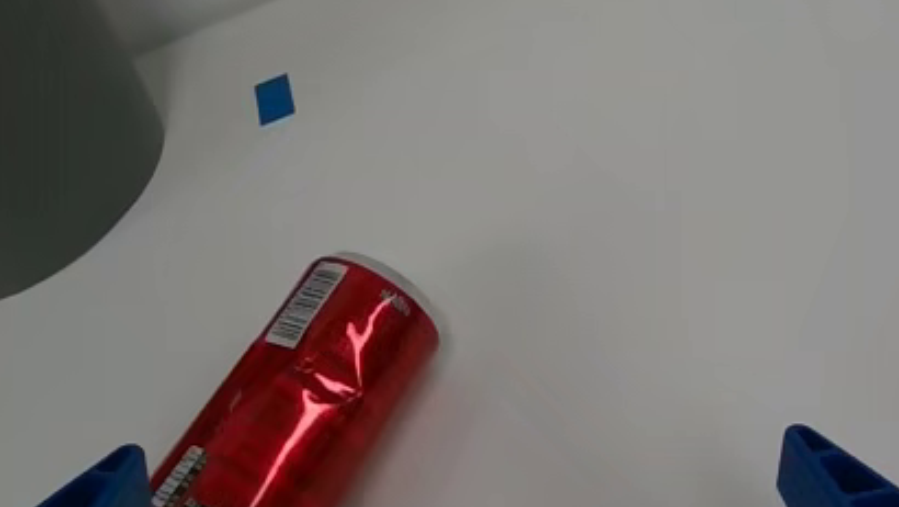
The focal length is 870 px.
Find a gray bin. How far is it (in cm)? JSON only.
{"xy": [42, 130], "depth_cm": 36.2}
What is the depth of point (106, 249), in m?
0.397
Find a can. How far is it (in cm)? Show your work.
Position in the image: (270, 462)
Opposite edges: (221, 386), (359, 471)
Apparent size = √((359 - 221)² + (471 - 386)²) = 162 px
Physical size ≈ 4.9 cm
Depth = focal length · physical size / apparent size = 870 · 4.9 / 162 = 26.3 cm
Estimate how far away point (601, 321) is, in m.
0.301
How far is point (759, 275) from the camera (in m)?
0.298
